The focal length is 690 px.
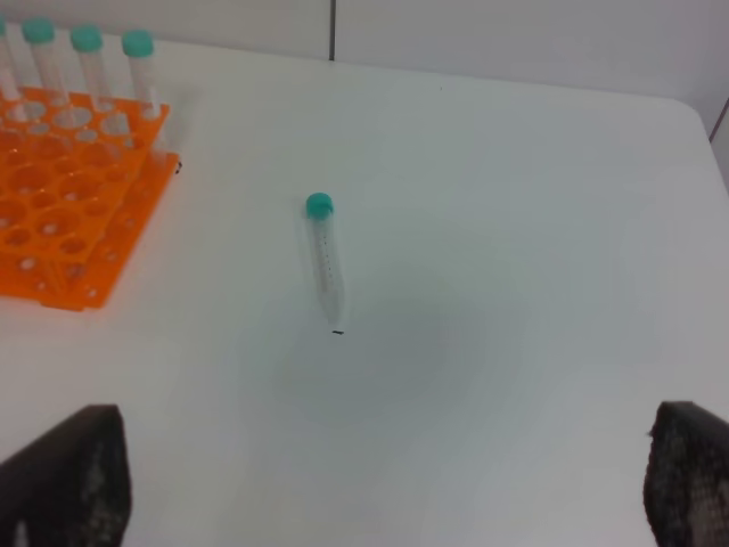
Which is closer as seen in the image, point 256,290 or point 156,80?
point 256,290

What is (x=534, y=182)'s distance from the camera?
590 millimetres

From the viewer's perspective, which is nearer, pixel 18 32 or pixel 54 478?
pixel 54 478

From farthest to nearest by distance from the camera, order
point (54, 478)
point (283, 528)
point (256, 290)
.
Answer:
1. point (256, 290)
2. point (283, 528)
3. point (54, 478)

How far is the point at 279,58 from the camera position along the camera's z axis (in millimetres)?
698

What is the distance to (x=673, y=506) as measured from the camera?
4.73 inches

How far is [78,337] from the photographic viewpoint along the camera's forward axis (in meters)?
0.46

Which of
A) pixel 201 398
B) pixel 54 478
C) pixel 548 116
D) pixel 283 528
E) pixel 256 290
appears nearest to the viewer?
pixel 54 478

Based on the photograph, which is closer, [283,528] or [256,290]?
[283,528]

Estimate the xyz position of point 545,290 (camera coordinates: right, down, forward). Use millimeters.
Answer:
(130, 11, 509)

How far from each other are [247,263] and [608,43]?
40.6 cm

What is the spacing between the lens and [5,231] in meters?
0.45

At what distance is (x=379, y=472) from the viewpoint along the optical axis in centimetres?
40.7

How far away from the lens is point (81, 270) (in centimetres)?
48.3

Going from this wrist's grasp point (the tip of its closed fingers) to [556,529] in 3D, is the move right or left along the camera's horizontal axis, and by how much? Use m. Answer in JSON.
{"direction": "right", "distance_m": 0.103}

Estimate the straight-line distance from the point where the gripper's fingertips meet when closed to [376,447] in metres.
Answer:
0.31

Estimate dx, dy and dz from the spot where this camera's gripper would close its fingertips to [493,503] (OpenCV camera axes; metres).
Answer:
(0.070, 0.100, 0.278)

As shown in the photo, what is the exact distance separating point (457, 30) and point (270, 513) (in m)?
0.48

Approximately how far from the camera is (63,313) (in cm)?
47.3

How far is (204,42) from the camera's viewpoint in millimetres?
708

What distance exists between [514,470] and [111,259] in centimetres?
30.8

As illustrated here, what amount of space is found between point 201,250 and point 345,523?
233mm

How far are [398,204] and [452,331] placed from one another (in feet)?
0.43

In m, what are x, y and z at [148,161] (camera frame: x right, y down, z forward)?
(-0.172, -0.089, 0.551)

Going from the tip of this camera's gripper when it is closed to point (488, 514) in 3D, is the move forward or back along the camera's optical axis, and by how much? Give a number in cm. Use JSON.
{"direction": "forward", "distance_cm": 27.4}

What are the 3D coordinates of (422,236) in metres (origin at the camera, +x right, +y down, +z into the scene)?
(0.043, -0.030, 0.540)

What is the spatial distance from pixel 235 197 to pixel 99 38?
148 mm
